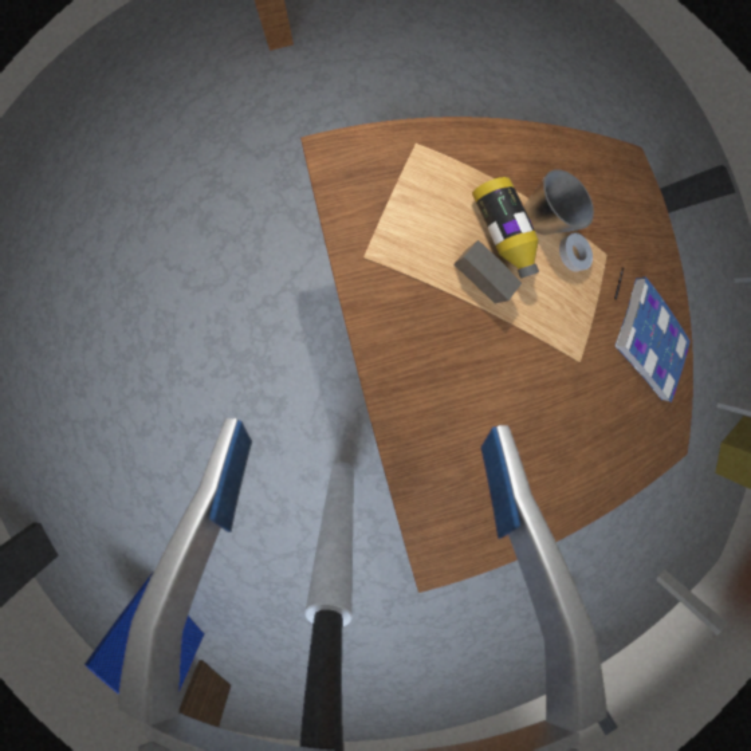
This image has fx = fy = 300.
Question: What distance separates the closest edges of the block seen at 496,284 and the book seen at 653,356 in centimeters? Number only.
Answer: 25.2

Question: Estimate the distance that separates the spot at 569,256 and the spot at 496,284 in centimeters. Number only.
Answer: 16.3

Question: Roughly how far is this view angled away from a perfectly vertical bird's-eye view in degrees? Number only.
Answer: 8

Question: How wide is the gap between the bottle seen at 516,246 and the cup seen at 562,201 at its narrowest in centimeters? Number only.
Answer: 1.8

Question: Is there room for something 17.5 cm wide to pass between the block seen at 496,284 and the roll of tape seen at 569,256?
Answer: No

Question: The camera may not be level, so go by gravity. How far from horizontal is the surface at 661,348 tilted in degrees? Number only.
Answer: 0

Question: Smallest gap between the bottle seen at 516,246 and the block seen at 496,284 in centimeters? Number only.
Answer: 1.3

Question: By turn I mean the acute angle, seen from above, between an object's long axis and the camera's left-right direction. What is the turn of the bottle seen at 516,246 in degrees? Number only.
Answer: 68

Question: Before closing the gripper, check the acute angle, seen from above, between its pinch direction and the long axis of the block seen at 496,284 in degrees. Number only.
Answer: 38

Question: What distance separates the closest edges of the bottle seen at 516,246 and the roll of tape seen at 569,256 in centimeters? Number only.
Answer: 7.0

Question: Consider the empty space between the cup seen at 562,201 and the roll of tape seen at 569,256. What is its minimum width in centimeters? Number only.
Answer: 1.7

